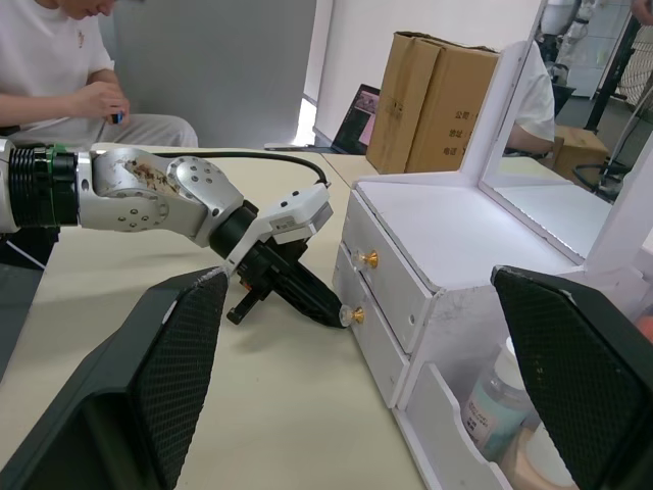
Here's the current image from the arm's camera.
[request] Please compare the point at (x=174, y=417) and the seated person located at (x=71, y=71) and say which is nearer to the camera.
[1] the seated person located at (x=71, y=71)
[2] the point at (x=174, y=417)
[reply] 2
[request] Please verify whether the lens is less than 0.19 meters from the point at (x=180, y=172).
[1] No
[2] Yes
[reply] 1
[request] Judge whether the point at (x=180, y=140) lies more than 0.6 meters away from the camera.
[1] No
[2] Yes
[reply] 2
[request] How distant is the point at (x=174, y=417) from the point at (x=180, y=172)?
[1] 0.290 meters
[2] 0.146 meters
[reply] 1
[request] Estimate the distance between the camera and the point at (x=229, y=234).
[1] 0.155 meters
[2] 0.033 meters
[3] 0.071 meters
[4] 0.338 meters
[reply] 4
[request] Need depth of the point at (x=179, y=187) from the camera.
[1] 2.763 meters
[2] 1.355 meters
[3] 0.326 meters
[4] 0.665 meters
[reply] 3
